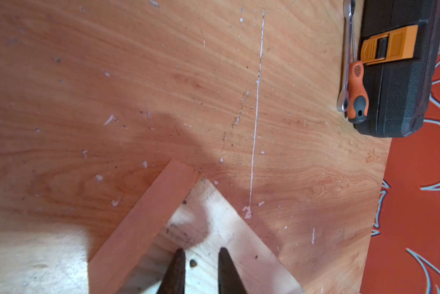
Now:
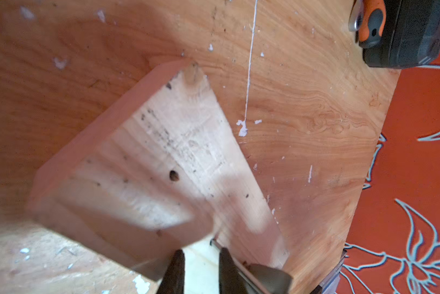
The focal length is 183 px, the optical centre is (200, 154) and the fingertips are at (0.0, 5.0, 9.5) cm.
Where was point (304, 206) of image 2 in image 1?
[309, 267]
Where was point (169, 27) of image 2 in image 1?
[191, 156]
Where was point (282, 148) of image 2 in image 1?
[284, 219]
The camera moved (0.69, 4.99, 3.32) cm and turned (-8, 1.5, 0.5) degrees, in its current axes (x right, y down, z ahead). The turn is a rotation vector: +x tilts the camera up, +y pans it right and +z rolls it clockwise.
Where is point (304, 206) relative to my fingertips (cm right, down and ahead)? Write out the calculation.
In image 1: (309, 267)
Lens distortion: small, but non-square pixels can throw off triangulation
Depth ≈ 29.1 cm
Right of the camera ≈ 16.6 cm
Down from the camera ≈ 7.8 cm
Offset = (right, down, depth) - fingertips = (16.6, 7.8, 29.1) - (0.0, 5.0, 9.5) = (16.6, 2.8, 19.6) cm
Would closing now pinch that exact spot? no
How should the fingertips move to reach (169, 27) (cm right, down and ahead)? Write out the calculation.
In image 1: (191, 156)
Lens distortion: small
Corrected for the turn = (191, 156) rotated by (8, -1.5, -0.5) degrees = (186, 130)
Disparity in y = 130 - 27 = 103 px
Pixels from centre = 130 - 154 = -24 px
Depth = (focal length × move down - pixels from centre × move ahead) / disparity = (183 × 4.99 - (-24) × 3.32) / 103 = (913.17 - (-79.68)) / 103 = 992.85 / 103 = 9.6 cm
Right of the camera ≈ -1.6 cm
Down from the camera ≈ -6.3 cm
Offset = (right, down, depth) - fingertips = (-1.6, -6.3, 9.6) - (0.0, 5.0, 9.5) = (-1.6, -11.3, 0.1) cm
Would closing now pinch that exact spot? no
